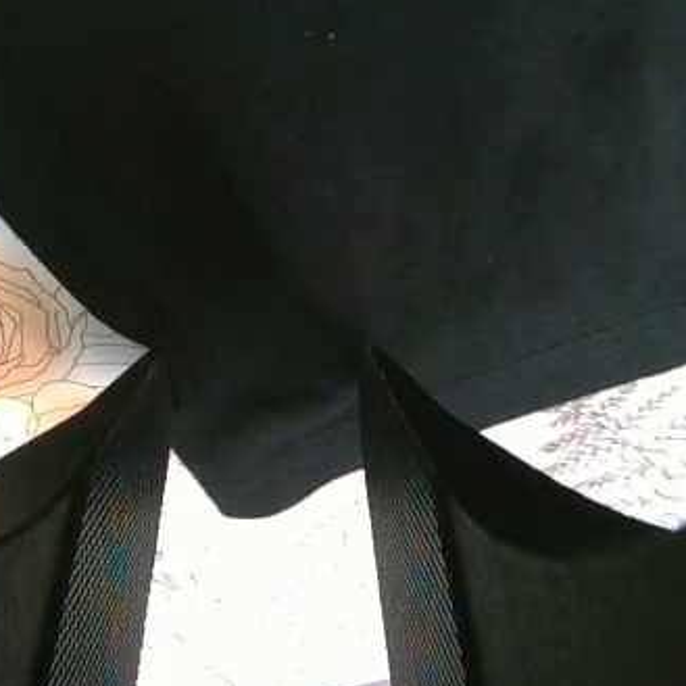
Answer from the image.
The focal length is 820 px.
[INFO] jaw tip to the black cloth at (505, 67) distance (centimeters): 6.7
